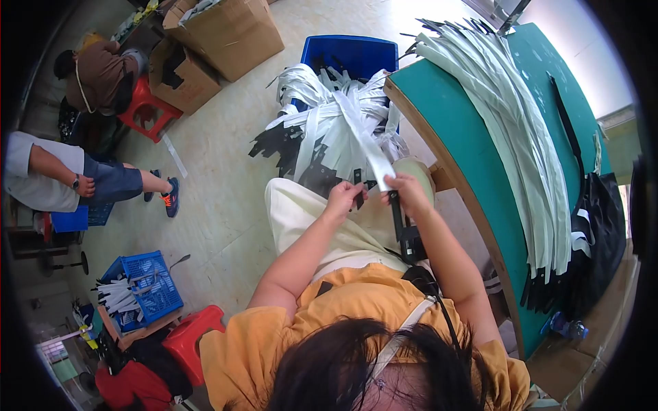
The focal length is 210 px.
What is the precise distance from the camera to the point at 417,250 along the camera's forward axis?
1.373 feet

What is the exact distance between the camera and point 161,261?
1153 millimetres

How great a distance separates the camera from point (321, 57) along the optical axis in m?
0.88

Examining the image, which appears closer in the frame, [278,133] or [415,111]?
[415,111]

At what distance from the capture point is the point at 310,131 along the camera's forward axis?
2.097 ft

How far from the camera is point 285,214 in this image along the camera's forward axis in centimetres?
54.3

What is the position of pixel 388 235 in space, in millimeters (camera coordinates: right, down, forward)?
(149, 68, 503)

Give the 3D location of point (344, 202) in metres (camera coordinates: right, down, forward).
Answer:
(0.035, -0.011, 0.444)

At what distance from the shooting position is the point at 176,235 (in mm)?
1188

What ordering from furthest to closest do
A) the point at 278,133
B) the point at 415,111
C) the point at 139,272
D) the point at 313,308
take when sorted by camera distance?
1. the point at 139,272
2. the point at 278,133
3. the point at 415,111
4. the point at 313,308

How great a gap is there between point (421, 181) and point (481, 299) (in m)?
0.30

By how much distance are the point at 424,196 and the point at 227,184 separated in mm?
1093

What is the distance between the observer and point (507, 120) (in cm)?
32.6

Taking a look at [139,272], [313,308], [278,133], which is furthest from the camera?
[139,272]

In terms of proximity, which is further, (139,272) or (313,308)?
(139,272)

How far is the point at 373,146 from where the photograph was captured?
18.80 inches

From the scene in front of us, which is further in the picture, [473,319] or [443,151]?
[443,151]

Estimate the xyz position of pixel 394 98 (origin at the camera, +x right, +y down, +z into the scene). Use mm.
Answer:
(149, -243, 410)

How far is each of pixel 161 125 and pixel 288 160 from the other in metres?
1.22

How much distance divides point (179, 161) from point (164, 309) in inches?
40.92

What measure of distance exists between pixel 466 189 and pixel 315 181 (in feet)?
1.48

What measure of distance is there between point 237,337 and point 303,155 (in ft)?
1.88

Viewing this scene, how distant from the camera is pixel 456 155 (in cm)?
36.2
